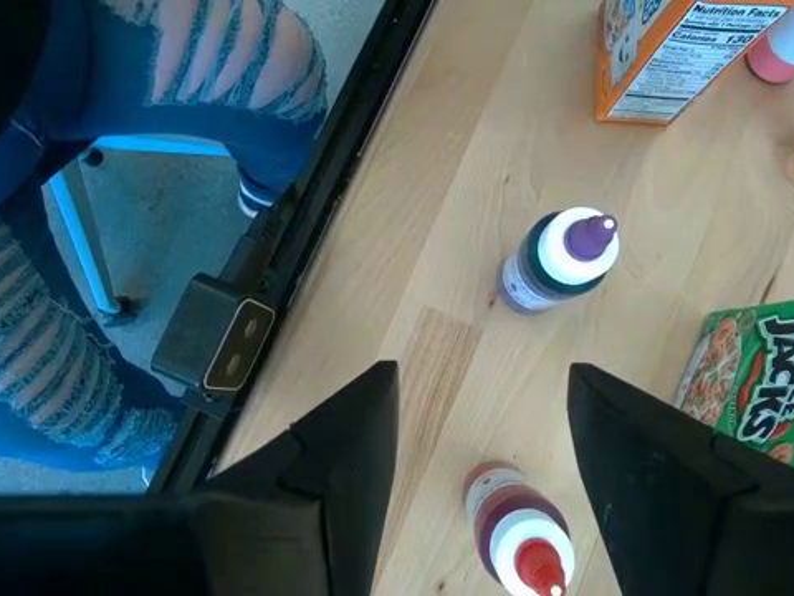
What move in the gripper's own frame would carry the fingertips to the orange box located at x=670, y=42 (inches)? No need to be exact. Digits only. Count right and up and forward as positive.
+3, +3, +6

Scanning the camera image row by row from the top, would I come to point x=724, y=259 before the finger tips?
yes

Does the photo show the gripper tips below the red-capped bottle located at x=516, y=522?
no

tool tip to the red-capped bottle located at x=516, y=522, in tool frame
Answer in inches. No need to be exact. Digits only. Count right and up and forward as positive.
+1, -3, +2

